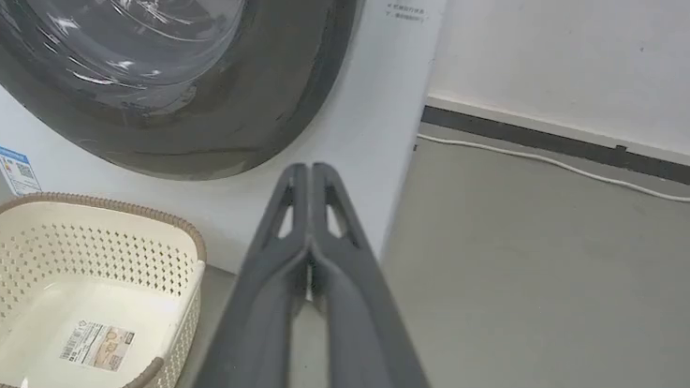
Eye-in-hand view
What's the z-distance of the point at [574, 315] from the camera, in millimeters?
approx. 724 mm
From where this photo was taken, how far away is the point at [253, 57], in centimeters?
approx. 36.7 cm
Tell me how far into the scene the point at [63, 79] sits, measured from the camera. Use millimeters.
approx. 463 mm
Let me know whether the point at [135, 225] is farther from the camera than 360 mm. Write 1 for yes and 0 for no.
1
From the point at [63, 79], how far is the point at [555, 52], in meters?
approx. 0.807 m
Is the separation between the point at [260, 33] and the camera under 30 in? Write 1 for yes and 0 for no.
1
